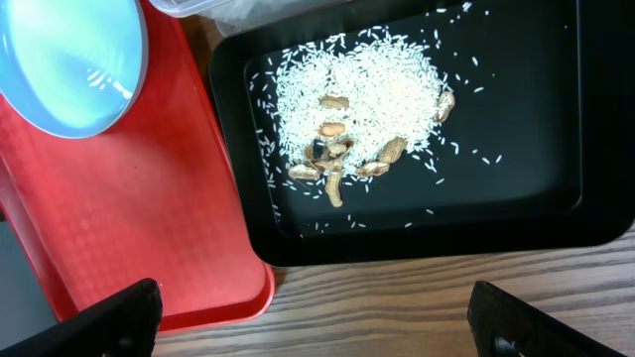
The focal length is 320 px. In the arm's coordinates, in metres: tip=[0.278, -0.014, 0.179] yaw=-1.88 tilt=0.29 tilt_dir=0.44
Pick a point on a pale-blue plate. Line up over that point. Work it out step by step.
Pale-blue plate: at (73, 46)
Going straight down, the gripper lands at: (359, 172)
Gap right in the image ≈ -0.279 m
Gap up in the image ≈ 0.112 m
Image right, in the arm's axes = (cos(yaw), sin(yaw)) = (cos(-1.88), sin(-1.88)) = (-0.304, -0.953)
Image up, in the arm's axes = (-sin(yaw), cos(yaw)) = (0.953, -0.304)
Move = gap right × image right + gap up × image up = -0.279 × (-0.304, -0.953) + 0.112 × (0.953, -0.304) = (0.192, 0.232) m
Target = tip + move = (0.278, -0.014) + (0.192, 0.232) = (0.470, 0.218) m
Length of the move = √(0.192² + 0.232²) = 0.301 m
Already lined up (within 0.02 m)? 0.301 ≥ 0.02, so no
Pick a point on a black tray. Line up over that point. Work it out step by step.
Black tray: at (543, 199)
Going straight down, the gripper lands at: (359, 172)
Gap right in the image ≈ 0.141 m
Gap up in the image ≈ -0.015 m
Image right, in the arm's axes = (cos(yaw), sin(yaw)) = (cos(-1.88), sin(-1.88)) = (-0.304, -0.953)
Image up, in the arm's axes = (-sin(yaw), cos(yaw)) = (0.953, -0.304)
Move = gap right × image right + gap up × image up = 0.141 × (-0.304, -0.953) + (-0.015) × (0.953, -0.304) = (-0.057, -0.130) m
Target = tip + move = (0.278, -0.014) + (-0.057, -0.130) = (0.221, -0.144) m
Length of the move = √((-0.057)² + (-0.130)²) = 0.142 m
Already lined up (within 0.02 m)? 0.142 ≥ 0.02, so no
